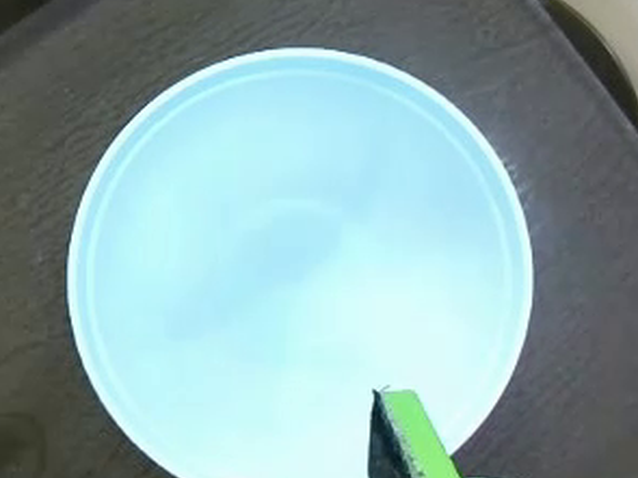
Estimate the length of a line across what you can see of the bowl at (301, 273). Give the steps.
Physical span ≈ 11.6 cm
Opposite edges: (93, 389), (503, 164)
Span in pixels = √((503 - 93)² + (389 - 164)²) = 468 px
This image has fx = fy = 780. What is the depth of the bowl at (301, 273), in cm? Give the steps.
Distance = focal length · physical span / span in pixels = 780 · 11.6 / 468 = 19.3 cm
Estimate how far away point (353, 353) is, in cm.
19.2
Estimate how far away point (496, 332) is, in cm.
18.4
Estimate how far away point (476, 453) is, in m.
0.23
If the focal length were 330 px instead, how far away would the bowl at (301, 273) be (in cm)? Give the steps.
Distance = focal length · physical span / span in pixels = 330 · 11.6 / 468 = 8.2 cm
